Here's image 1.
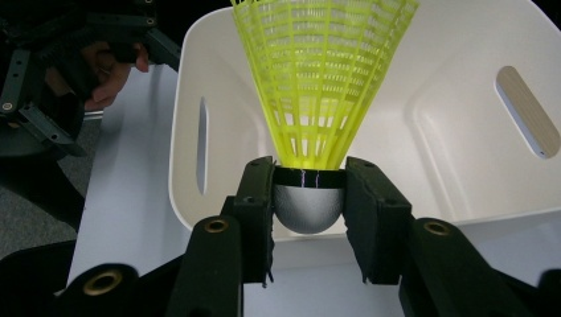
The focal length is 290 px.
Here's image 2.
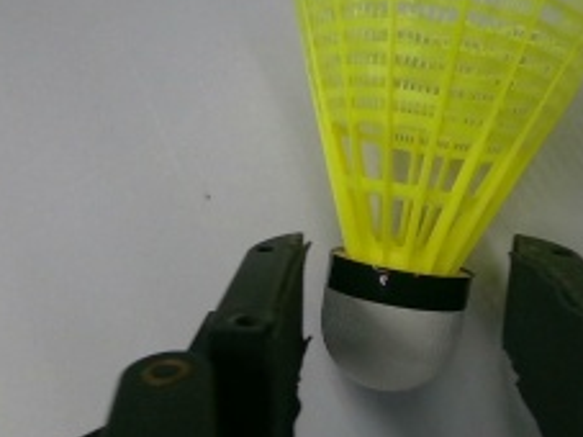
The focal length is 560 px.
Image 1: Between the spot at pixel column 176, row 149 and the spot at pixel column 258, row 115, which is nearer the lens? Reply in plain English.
The spot at pixel column 176, row 149 is closest.
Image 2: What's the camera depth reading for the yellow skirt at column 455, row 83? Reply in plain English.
Around 0.086 meters.
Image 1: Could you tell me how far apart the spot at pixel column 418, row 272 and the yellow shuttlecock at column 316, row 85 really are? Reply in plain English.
Just about 0.056 meters.
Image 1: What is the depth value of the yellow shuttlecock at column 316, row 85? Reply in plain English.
About 0.085 meters from the camera.
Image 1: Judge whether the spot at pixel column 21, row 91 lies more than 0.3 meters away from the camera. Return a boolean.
false
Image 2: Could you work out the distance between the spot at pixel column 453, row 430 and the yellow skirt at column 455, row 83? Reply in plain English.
Looks like 0.066 meters.
